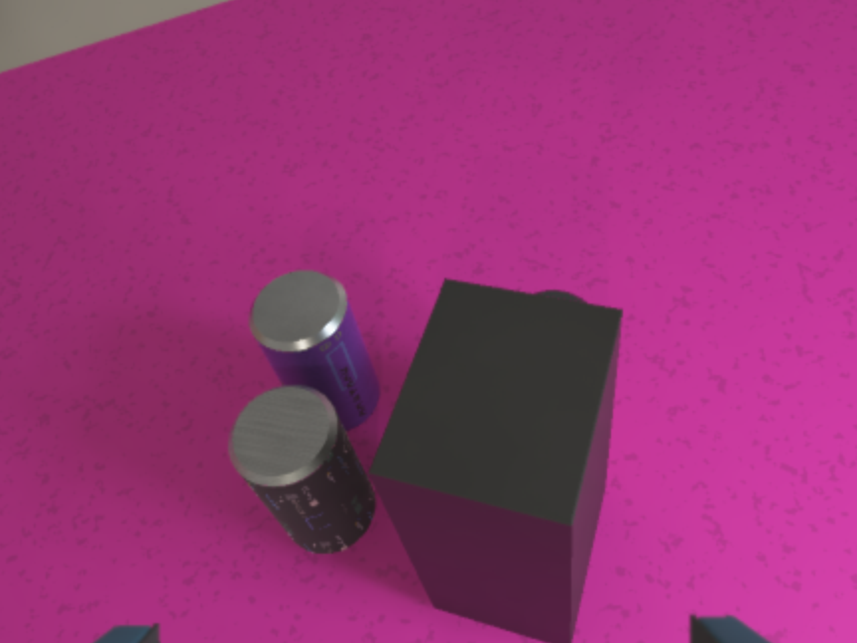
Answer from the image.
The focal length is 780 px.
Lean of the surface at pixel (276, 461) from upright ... 90 deg
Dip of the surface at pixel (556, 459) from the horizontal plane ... 0 deg
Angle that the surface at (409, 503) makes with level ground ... 90 deg
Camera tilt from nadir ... 36 deg
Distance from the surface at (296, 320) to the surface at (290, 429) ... 7.9 centimetres
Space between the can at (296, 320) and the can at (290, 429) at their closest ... 2.5 centimetres
